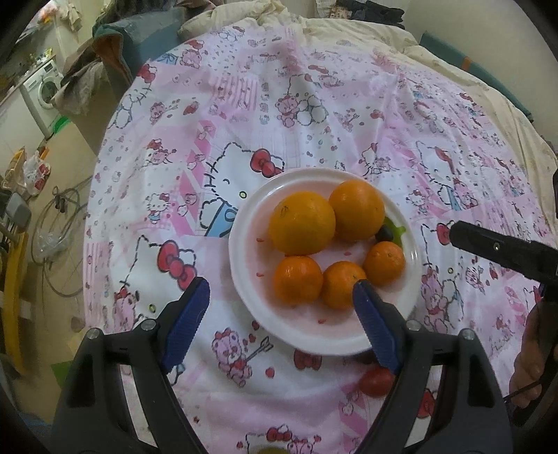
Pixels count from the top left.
3D distance between the oranges seen at (x=302, y=224) and the pink cartoon-print bedsheet seen at (x=314, y=105): 22.4 centimetres
the pink cartoon-print bedsheet seen at (x=314, y=105) depth value: 29.7 centimetres
distance from camera to the spot at (x=373, y=140): 28.5 centimetres
the spot at (x=325, y=183) depth: 24.2 centimetres
camera distance difference the spot at (x=172, y=61) vs the spot at (x=348, y=238): 6.7 centimetres
